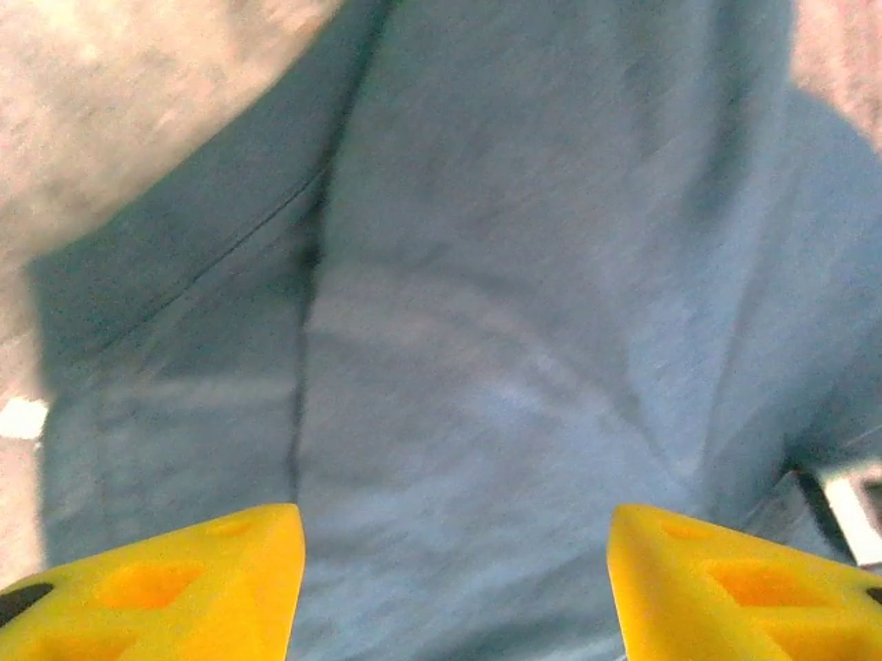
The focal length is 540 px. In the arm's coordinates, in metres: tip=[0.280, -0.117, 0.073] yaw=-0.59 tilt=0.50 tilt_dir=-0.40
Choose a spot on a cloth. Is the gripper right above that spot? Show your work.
Cloth: at (593, 292)
Spot straight below the gripper: (345, 393)
Error right in the image ≈ 0.082 m
Error up in the image ≈ 0.018 m
Image right, in the arm's axes = (cos(yaw), sin(yaw)) = (cos(-0.59), sin(-0.59)) = (0.831, -0.556)
Image up, in the arm's axes = (-sin(yaw), cos(yaw)) = (0.556, 0.831)
Move = error right · image right + error up · image up = 0.082 · (0.831, -0.556) + 0.018 · (0.556, 0.831) = (0.078, -0.031) m
Target = tip + move = (0.280, -0.117) + (0.078, -0.031) = (0.358, -0.148) m
Distance to move = √(0.078² + (-0.031)²) = 0.084 m
Lined up (within 0.02 m)? 0.084 ≥ 0.02, so no
